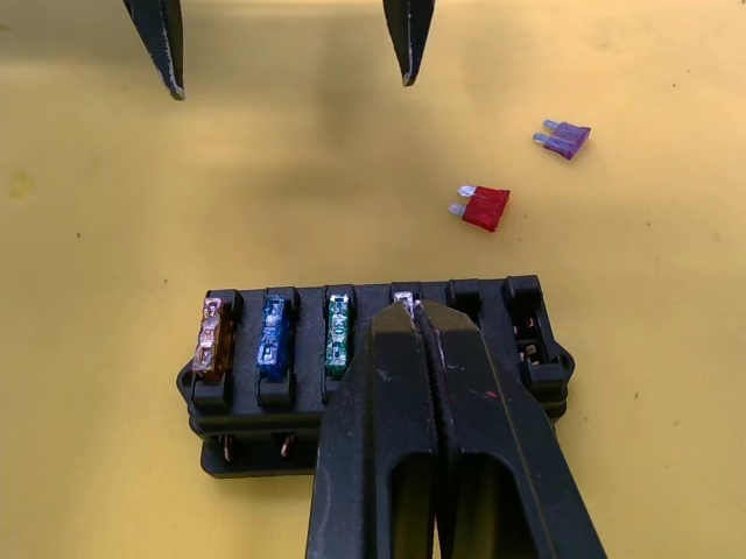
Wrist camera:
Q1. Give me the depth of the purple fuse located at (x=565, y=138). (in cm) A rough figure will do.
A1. 18

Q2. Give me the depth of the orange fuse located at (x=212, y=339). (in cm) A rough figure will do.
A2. 11

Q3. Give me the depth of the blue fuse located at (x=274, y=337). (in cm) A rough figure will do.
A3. 11

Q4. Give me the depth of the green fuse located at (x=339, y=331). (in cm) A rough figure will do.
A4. 11

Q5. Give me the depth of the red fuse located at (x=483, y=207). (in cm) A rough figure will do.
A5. 16

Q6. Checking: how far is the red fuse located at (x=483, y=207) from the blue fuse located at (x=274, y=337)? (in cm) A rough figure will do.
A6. 9

